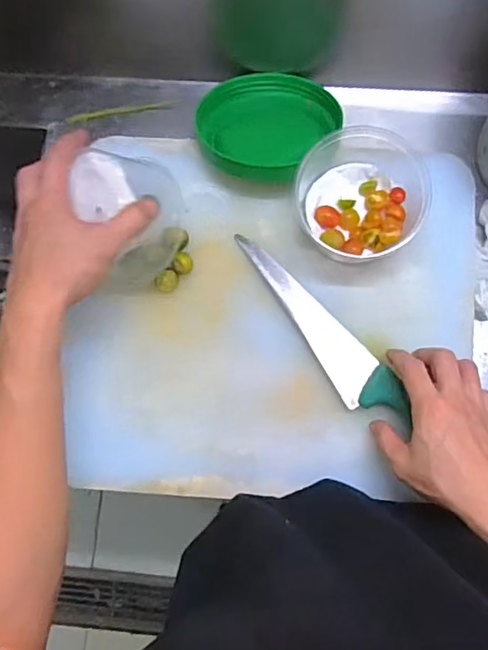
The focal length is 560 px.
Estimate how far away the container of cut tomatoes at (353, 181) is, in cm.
50.7
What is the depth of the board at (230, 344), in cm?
51.7
